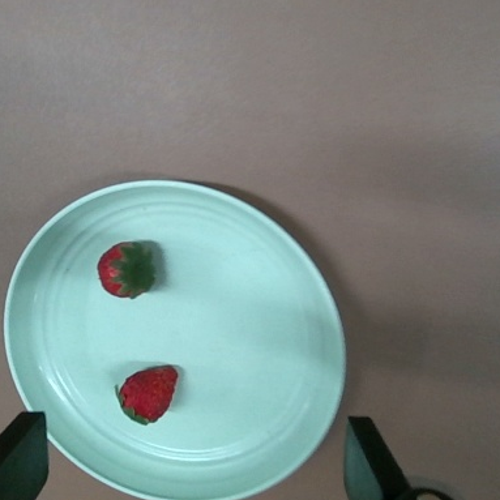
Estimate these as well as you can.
### camera to the red strawberry located at 144,397 distance pls
Report lengths in inches.
11.4 inches

### depth of the plate
Report lengths in inches.
11.5 inches

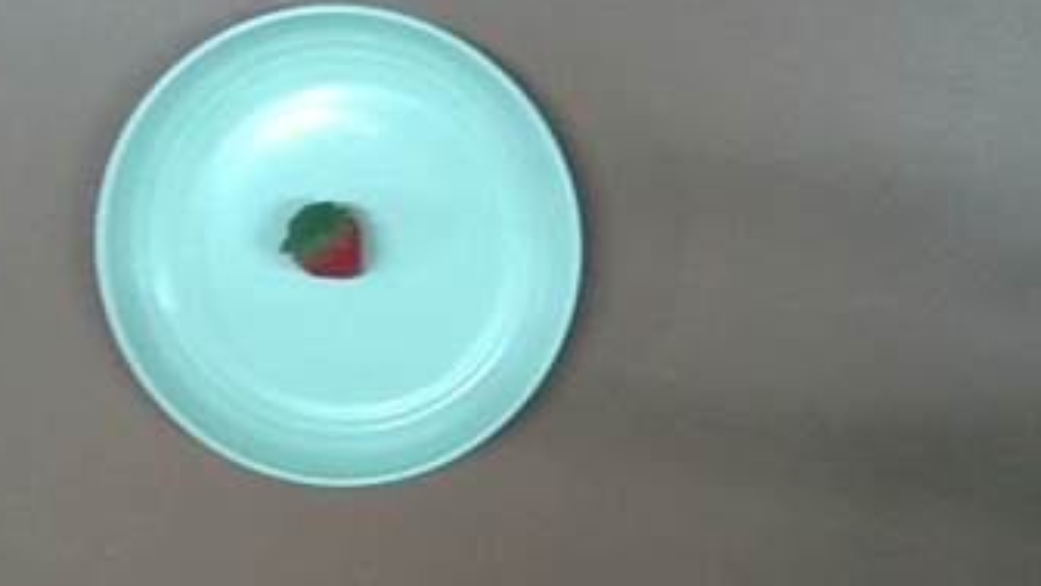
### camera to the red strawberry distance pls
Report lengths in inches.
19.0 inches

### depth of the plate
Report lengths in inches.
20.6 inches

